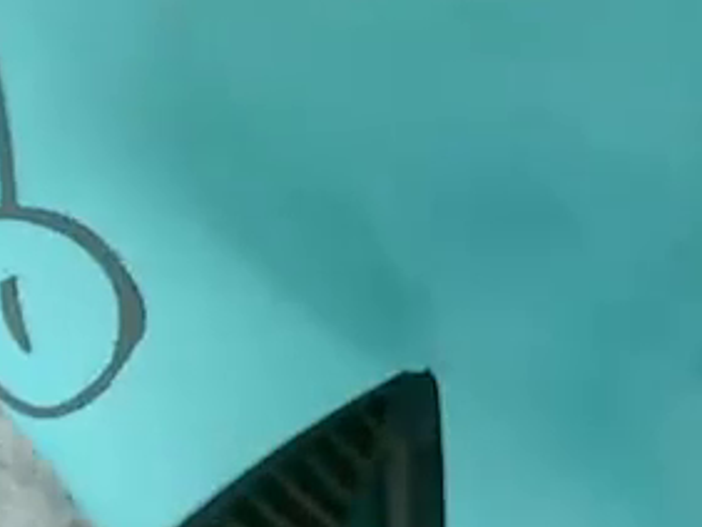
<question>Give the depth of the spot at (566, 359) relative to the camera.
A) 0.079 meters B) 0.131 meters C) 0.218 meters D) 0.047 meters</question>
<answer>B)</answer>
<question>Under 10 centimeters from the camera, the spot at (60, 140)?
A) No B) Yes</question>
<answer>A)</answer>
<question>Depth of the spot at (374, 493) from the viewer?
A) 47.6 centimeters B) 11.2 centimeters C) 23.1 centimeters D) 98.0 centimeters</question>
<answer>B)</answer>
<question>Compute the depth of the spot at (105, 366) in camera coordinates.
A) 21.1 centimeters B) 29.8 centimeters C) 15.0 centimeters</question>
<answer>C)</answer>
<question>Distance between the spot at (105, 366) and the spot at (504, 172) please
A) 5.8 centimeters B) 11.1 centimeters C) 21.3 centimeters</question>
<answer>A)</answer>
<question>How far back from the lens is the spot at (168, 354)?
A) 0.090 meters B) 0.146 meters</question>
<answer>B)</answer>
